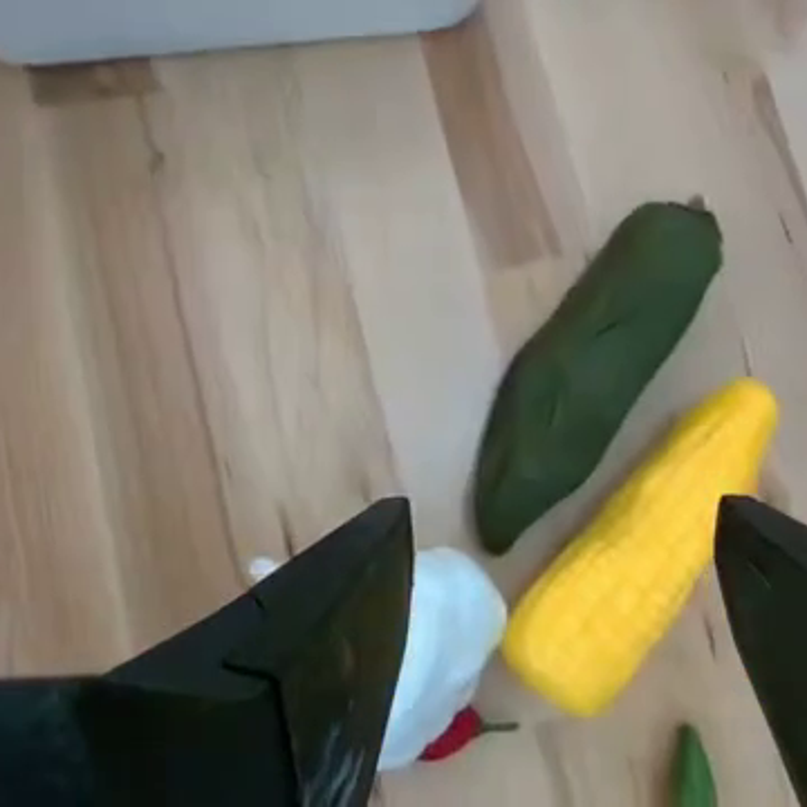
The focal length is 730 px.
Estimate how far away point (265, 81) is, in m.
0.253
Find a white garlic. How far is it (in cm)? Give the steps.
Pixel: (440, 639)
Edge pixels: (433, 740), (466, 557)
Apparent size = sqrt((466 - 433)^2 + (740 - 557)^2) = 186 px
Actual size ≈ 4.9 cm
Depth = focal length * actual size / apparent size = 730 * 4.9 / 186 = 19.2 cm
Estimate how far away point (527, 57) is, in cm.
27.1
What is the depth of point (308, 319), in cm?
24.0
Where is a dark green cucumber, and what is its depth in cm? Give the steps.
Pixel: (599, 370)
Edge pixels: (477, 530), (690, 207)
Apparent size = sqrt((690 - 477)^2 + (530 - 207)^2) = 387 px
Actual size ≈ 12.5 cm
Depth = focal length * actual size / apparent size = 730 * 12.5 / 387 = 23.6 cm
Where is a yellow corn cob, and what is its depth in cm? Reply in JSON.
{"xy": [644, 550], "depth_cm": 21.0}
